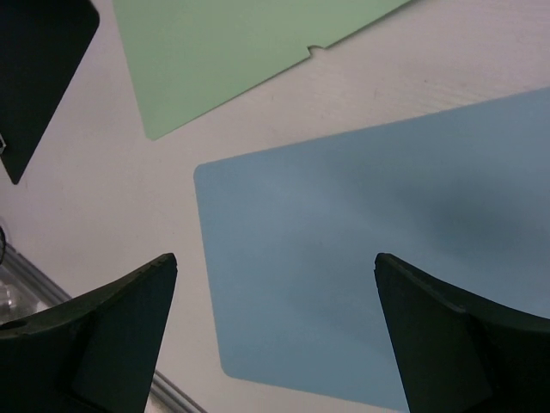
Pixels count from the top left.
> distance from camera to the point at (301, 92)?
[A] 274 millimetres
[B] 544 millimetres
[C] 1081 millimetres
A
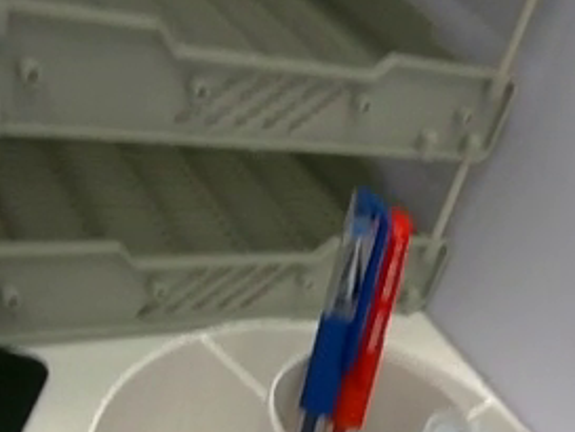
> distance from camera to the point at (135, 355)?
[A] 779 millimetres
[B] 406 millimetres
B
